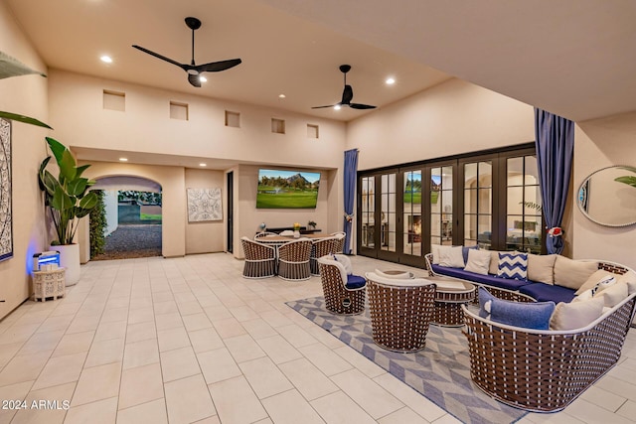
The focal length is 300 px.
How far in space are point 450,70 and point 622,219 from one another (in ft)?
10.8

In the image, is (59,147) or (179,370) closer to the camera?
(179,370)

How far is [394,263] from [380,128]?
3673mm

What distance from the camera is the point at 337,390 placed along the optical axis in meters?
2.45

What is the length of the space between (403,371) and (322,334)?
43.8 inches

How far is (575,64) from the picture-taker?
2.61 m

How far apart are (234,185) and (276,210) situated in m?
1.43

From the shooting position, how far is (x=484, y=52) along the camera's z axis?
7.98 feet

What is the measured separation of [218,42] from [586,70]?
4857 mm

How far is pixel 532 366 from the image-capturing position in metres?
2.20

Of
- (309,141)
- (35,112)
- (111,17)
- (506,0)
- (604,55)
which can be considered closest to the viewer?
(506,0)

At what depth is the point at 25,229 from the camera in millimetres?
4645

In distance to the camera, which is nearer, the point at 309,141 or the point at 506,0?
the point at 506,0

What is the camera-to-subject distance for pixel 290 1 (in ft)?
5.99

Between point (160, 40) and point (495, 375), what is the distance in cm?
617

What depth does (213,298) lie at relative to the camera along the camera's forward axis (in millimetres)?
4961

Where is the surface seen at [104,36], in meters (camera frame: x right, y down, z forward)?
(-3.35, -2.76, 4.68)

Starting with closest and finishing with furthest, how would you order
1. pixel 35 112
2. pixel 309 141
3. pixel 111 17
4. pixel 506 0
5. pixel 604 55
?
pixel 506 0 < pixel 604 55 < pixel 111 17 < pixel 35 112 < pixel 309 141

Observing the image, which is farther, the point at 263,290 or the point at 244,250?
the point at 244,250

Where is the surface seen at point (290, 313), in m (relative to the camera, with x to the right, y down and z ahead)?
(-0.39, 1.44, 4.25)

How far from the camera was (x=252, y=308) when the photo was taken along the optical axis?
4465 mm

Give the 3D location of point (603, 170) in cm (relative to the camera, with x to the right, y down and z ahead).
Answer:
(388, -57, 405)

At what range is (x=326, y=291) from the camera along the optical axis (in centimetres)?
427
